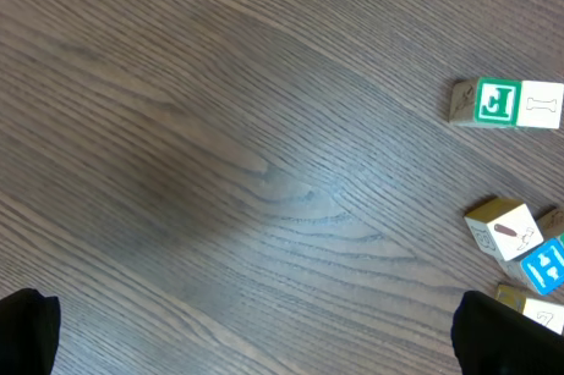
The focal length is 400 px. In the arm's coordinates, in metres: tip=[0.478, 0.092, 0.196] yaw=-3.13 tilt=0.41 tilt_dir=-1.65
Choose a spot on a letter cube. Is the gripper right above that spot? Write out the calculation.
Letter cube: at (493, 103)
Where the gripper would land: (229, 206)
Offset right in the picture ≈ 0.175 m
Offset up in the picture ≈ 0.076 m
Picture right, in the arm's axes = (cos(yaw), sin(yaw)) = (cos(-3.13), sin(-3.13)) = (-1.000, -0.012)
Picture up, in the arm's axes = (-sin(yaw), cos(yaw)) = (0.012, -1.000)
Move = offset right × picture right + offset up × picture up = 0.175 × (-1.000, -0.012) + 0.076 × (0.012, -1.000) = (-0.174, -0.078) m
Goal = tip + move = (0.478, 0.092) + (-0.174, -0.078) = (0.304, 0.014) m
Distance to move = √((-0.174)² + (-0.078)²) = 0.191 m
Lined up (within 0.02 m)? 0.191 ≥ 0.02, so no
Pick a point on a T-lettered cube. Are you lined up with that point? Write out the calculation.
T-lettered cube: at (502, 222)
Where the gripper would land: (229, 206)
Offset right in the picture ≈ 0.186 m
Offset up in the picture ≈ -0.005 m
Picture right, in the arm's axes = (cos(yaw), sin(yaw)) = (cos(-3.13), sin(-3.13)) = (-1.000, -0.012)
Picture up, in the arm's axes = (-sin(yaw), cos(yaw)) = (0.012, -1.000)
Move = offset right × picture right + offset up × picture up = 0.186 × (-1.000, -0.012) + (-0.005) × (0.012, -1.000) = (-0.186, 0.003) m
Goal = tip + move = (0.478, 0.092) + (-0.186, 0.003) = (0.292, 0.095) m
Distance to move = √((-0.186)² + 0.003²) = 0.186 m
Lined up (within 0.02 m)? 0.186 ≥ 0.02, so no
